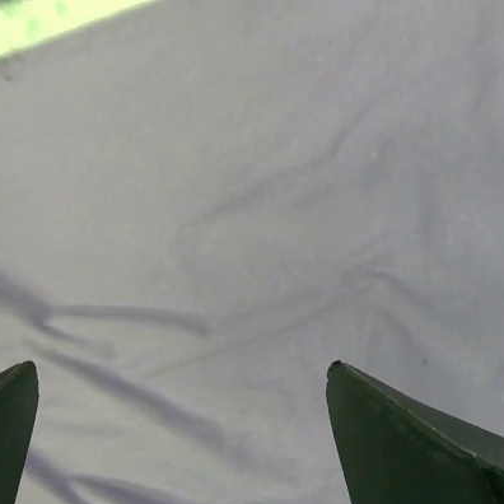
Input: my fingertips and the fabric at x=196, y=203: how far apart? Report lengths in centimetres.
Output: About 16.6 centimetres
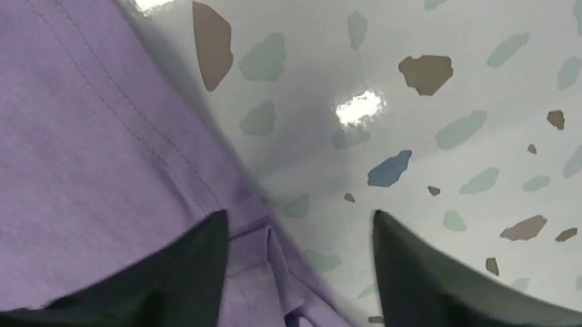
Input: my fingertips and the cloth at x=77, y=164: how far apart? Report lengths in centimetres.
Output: About 7.8 centimetres
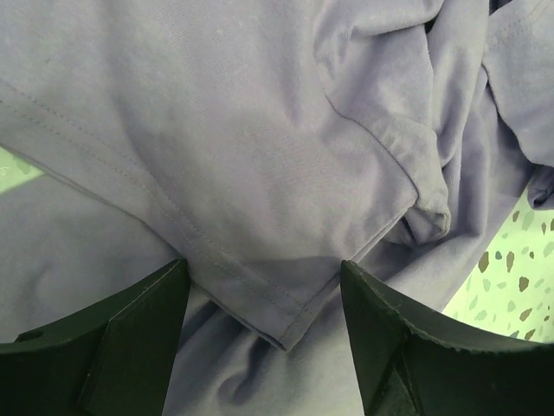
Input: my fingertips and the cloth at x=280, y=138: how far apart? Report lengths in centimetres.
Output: About 6.0 centimetres
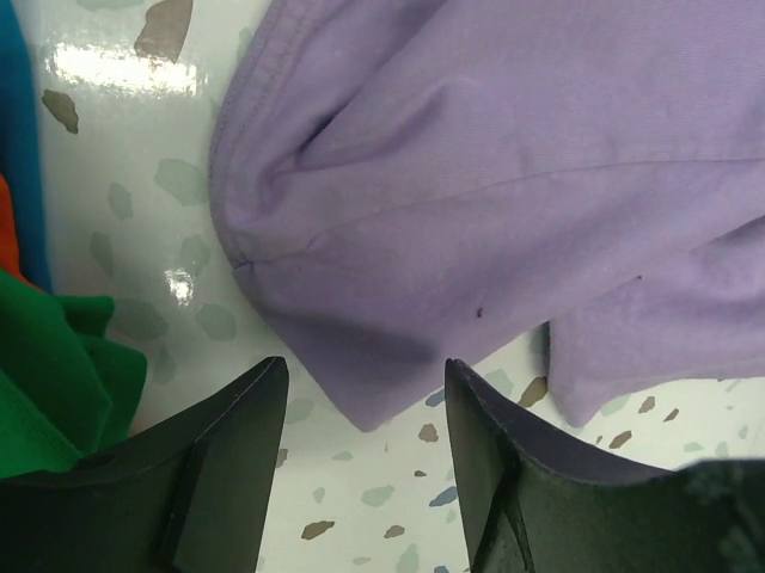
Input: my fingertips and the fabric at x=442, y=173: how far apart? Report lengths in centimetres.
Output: About 6.8 centimetres
